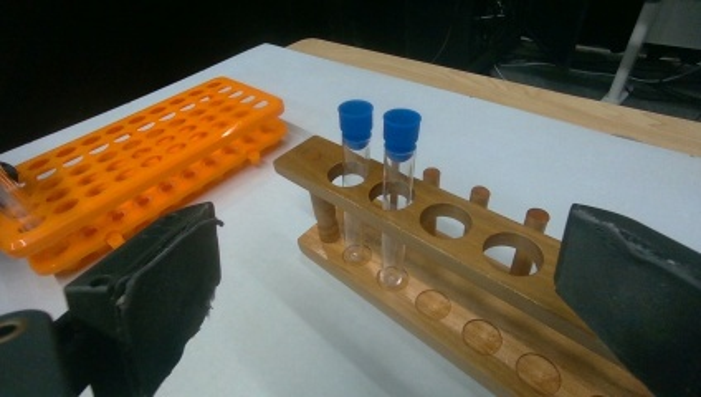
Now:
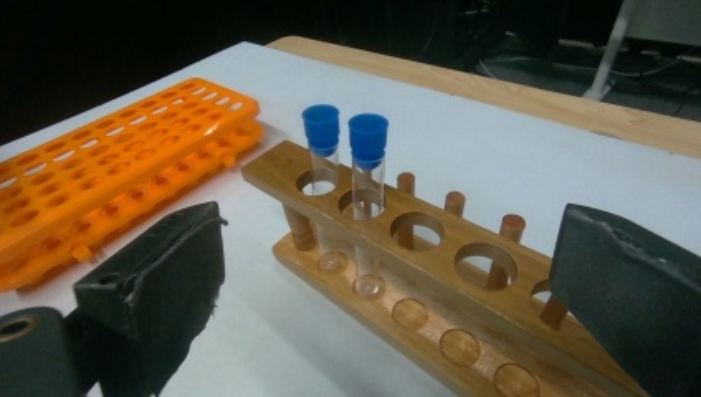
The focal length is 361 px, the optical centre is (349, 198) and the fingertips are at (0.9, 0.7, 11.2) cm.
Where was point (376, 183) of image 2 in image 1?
[405, 176]
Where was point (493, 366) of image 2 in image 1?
[515, 355]
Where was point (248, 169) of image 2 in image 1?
[280, 162]
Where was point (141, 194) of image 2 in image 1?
[170, 187]
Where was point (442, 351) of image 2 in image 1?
[464, 340]
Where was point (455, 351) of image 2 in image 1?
[477, 341]
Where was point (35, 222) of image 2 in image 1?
[75, 210]
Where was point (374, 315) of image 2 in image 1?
[398, 304]
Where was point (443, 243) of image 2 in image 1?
[471, 233]
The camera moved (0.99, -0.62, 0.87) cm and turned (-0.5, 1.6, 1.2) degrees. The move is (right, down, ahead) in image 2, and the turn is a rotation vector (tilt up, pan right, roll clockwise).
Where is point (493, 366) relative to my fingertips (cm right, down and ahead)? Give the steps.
In image 1: (515, 355)
Lens distortion: small
With the camera's turn undone = (515, 355) rotated by (0.5, -1.6, -1.2) degrees = (506, 346)
Shift in y = 346 - 366 = -20 px
Pixels from centre = 346 - 198 = 148 px
Depth = (focal length × move down - pixels from centre × move ahead) / shift = (361 × (-0.62) - 148 × 0.87) / (-20) = (-223.82 - 128.76) / (-20) = -352.58 / (-20) = 17.6 cm
Right of the camera = (x - centre x) × depth / focal length = (493 - 349) × 17.6 / 361 = 7.0 cm
Down from the camera = (y - centre y) × depth / focal length = (366 - 198) × 17.6 / 361 = 8.2 cm
From the fingertips = (right, down, depth) - fingertips = (7.0, 8.2, 17.6) - (0.9, 0.7, 11.2) = (6.1, 7.5, 6.4) cm
Is that point where the fingertips would close? no
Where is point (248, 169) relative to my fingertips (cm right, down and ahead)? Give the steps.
In image 1: (280, 162)
Lens distortion: small
With the camera's turn undone = (280, 162) rotated by (0.5, -1.6, -1.2) degrees = (269, 160)
Shift in x = 269 - 248 = 21 px
Pixels from centre = 269 - 349 = -80 px
Depth = (focal length × move right - pixels from centre × move ahead) / shift = (361 × 0.99 - (-80) × 0.87) / 21 = (357.39 - (-69.6)) / 21 = 426.99 / 21 = 20.3 cm
Right of the camera = (x - centre x) × depth / focal length = (248 - 349) × 20.3 / 361 = -5.7 cm
Down from the camera = (y - centre y) × depth / focal length = (169 - 198) × 20.3 / 361 = -1.6 cm
From the fingertips = (right, down, depth) - fingertips = (-5.7, -1.6, 20.3) - (0.9, 0.7, 11.2) = (-6.6, -2.3, 9.1) cm
Is that point where the fingertips would close? no
